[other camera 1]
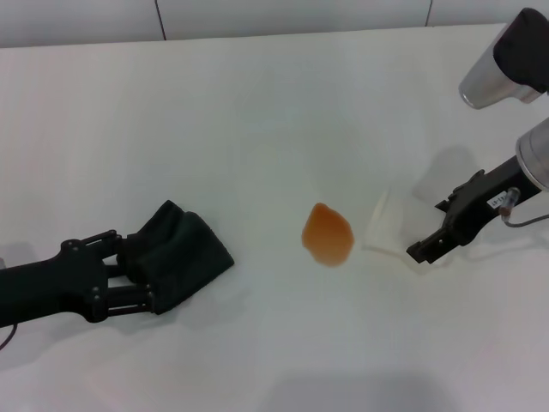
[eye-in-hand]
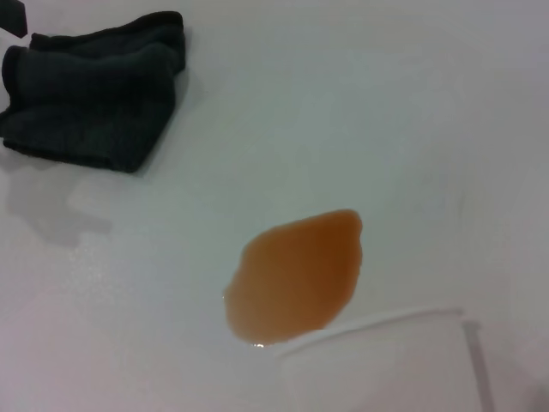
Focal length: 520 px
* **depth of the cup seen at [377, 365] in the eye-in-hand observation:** 23 cm
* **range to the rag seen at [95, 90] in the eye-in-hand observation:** 30 cm
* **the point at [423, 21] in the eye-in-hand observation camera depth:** 31 cm
